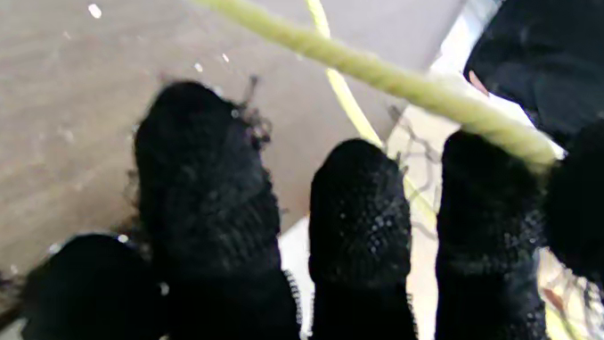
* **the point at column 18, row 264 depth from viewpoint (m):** 0.269
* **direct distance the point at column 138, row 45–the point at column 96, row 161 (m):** 0.068
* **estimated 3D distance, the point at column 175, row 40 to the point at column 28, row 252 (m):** 0.142
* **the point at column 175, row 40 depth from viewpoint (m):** 0.280
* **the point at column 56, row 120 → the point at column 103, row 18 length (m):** 0.052
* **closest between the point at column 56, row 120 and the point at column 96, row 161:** point at column 56, row 120
